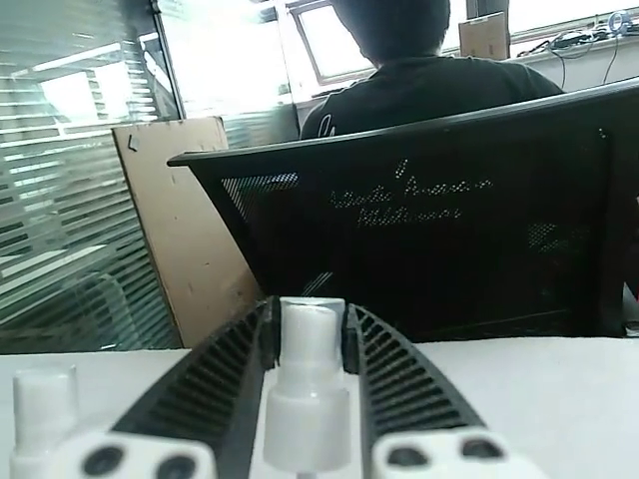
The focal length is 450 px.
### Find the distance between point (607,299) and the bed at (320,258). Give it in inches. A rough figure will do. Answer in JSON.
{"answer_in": null}

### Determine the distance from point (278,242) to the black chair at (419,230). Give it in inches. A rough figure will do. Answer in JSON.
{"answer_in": 7}

